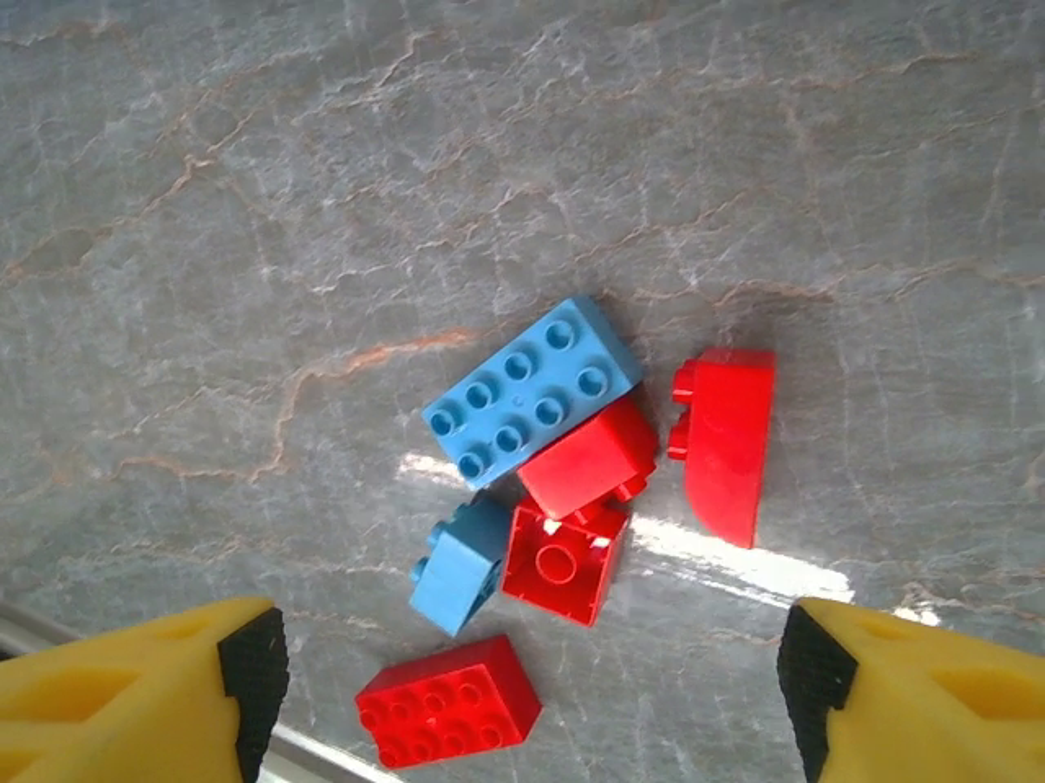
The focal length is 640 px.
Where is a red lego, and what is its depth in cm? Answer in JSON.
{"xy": [466, 700], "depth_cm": 22.1}
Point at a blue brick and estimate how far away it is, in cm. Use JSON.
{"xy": [567, 366], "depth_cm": 18.5}
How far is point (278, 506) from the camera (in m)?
0.263
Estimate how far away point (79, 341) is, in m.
0.289
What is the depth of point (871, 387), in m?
0.175
